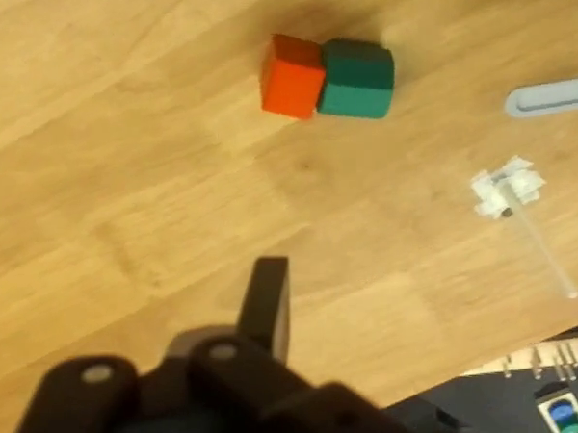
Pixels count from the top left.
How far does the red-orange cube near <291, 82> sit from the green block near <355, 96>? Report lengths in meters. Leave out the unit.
0.036

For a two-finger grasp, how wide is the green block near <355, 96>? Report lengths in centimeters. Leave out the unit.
3.7

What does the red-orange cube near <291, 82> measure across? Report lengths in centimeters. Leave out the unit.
3.3

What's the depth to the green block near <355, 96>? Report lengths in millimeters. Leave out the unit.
384

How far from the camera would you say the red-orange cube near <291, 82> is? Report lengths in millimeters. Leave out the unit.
377

